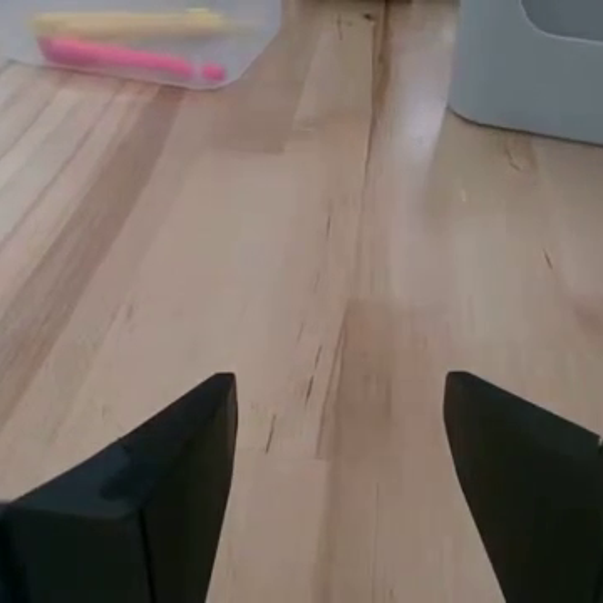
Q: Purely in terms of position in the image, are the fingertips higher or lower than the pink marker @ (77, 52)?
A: Lower
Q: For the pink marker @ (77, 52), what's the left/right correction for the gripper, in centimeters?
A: Left by 15.5 centimeters
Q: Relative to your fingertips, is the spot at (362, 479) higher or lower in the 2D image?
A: Lower
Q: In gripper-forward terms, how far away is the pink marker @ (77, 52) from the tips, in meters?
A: Roughly 0.292 meters
